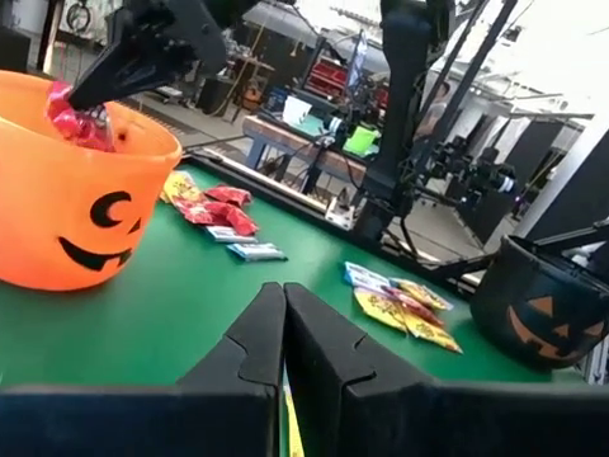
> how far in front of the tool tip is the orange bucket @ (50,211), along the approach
~16.6 centimeters.
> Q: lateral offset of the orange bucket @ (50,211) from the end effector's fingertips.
Left by 14.4 centimeters.
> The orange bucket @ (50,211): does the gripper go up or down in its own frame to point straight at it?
Down.
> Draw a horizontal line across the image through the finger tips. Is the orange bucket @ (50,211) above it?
Yes.
